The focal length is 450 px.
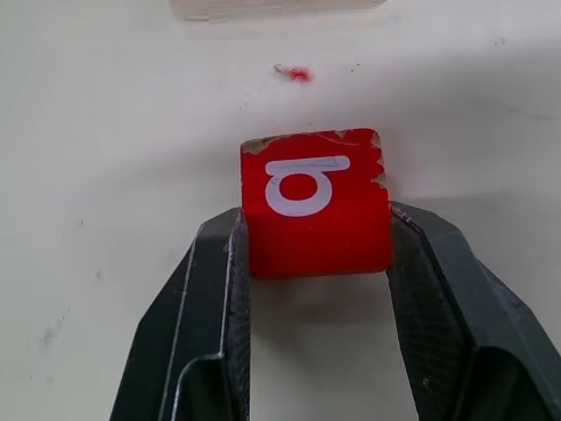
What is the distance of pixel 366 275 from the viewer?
0.326 ft

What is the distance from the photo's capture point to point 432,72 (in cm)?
11.0

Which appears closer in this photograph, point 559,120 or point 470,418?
point 470,418

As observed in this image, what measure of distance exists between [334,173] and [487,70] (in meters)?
0.051

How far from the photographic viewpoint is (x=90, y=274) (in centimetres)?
10.1

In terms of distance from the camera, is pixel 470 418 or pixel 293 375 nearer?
pixel 470 418

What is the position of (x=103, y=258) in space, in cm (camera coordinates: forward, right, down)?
(10.2, -4.0, 1.1)

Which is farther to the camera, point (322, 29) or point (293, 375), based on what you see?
point (322, 29)

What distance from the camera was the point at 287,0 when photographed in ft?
0.370

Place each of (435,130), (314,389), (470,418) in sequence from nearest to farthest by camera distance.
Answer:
(470,418)
(314,389)
(435,130)

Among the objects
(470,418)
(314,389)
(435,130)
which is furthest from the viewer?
(435,130)

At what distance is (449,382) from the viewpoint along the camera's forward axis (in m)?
0.064

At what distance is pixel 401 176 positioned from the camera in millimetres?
105

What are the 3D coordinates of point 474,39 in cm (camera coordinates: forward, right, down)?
(11.1, 4.9, -4.3)

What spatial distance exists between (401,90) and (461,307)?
0.207ft

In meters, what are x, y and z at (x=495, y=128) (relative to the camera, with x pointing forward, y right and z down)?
(0.106, 0.051, -0.020)

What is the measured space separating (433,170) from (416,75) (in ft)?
0.081

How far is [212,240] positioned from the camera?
8.0 cm

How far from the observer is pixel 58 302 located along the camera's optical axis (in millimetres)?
99

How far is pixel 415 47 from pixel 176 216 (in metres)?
0.072

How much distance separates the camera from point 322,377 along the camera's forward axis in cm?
8.8

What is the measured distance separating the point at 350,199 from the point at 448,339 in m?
0.035

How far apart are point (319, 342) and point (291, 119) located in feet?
0.172
